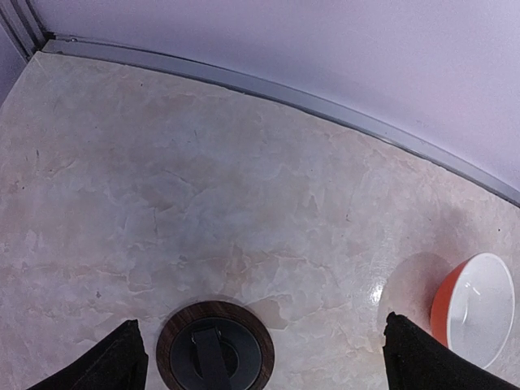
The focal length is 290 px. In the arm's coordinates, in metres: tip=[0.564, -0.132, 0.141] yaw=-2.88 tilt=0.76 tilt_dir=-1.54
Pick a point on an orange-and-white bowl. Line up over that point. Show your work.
Orange-and-white bowl: at (474, 301)
Going straight down, the gripper lands at: (229, 305)
Offset right in the picture ≈ 0.256 m
Offset up in the picture ≈ -0.026 m
Picture right, in the arm's axes = (cos(yaw), sin(yaw)) = (cos(-2.88), sin(-2.88)) = (-0.966, -0.259)
Picture up, in the arm's axes = (-sin(yaw), cos(yaw)) = (0.259, -0.966)
Move = offset right × picture right + offset up × picture up = 0.256 × (-0.966, -0.259) + (-0.026) × (0.259, -0.966) = (-0.254, -0.041) m
Target = tip + move = (0.564, -0.132) + (-0.254, -0.041) = (0.310, -0.173) m
Length of the move = √((-0.254)² + (-0.041)²) = 0.257 m
Lined up to begin with (within 0.02 m)? 0.257 ≥ 0.02, so no
